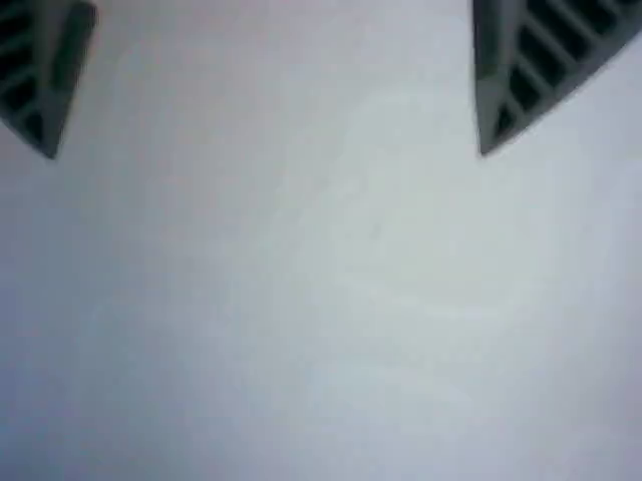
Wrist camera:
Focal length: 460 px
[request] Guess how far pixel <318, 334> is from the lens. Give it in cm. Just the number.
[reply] 24.0
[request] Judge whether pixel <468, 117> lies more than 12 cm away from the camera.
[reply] yes
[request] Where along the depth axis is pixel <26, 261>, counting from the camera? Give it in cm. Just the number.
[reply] 21.2
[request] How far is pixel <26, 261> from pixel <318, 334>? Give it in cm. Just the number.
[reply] 14.4
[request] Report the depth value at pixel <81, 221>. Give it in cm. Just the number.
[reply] 21.7
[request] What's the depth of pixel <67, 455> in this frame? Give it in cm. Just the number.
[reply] 21.6
